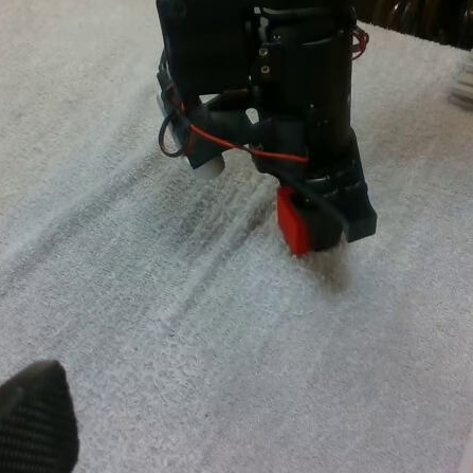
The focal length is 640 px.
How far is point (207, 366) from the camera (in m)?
0.453
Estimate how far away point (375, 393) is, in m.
0.435
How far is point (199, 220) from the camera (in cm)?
54.2
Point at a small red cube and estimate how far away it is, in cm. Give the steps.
Position in the image: (301, 224)
Edge pixels: (278, 187), (303, 254)
Apparent size = √((303 - 278)² + (254 - 187)²) = 72 px
True size ≈ 5.7 cm
Depth = focal length · true size / apparent size = 640 · 5.7 / 72 = 50.7 cm
